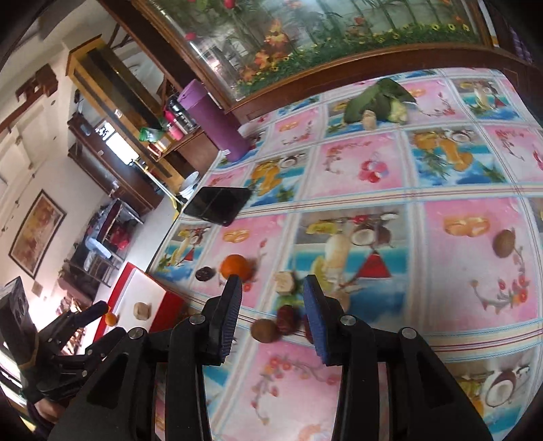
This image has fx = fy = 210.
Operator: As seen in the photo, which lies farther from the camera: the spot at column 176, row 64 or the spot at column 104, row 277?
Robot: the spot at column 104, row 277
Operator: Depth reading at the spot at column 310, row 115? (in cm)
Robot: approx. 41.6 cm
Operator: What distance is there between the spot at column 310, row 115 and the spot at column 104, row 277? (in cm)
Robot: approx. 417.5 cm
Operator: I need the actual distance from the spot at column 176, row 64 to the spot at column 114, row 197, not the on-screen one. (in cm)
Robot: approx. 372.6 cm
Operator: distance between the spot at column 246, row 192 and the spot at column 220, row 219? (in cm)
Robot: approx. 6.2 cm
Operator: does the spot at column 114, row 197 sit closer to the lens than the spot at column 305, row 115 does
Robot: no
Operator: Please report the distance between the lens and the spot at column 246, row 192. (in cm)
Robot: approx. 34.6 cm
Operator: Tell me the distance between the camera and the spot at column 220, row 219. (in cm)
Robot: approx. 33.9 cm
